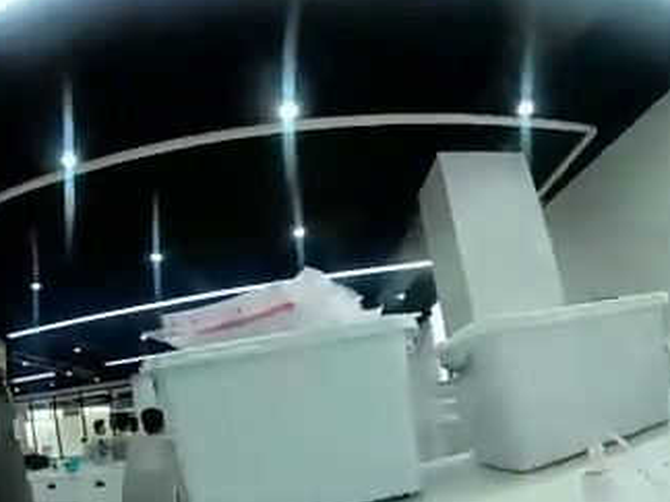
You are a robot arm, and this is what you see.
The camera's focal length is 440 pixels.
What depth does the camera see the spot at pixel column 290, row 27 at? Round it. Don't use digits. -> eight feet
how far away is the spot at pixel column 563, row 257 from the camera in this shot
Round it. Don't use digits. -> thirteen feet
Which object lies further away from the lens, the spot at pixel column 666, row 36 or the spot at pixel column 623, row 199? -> the spot at pixel column 623, row 199
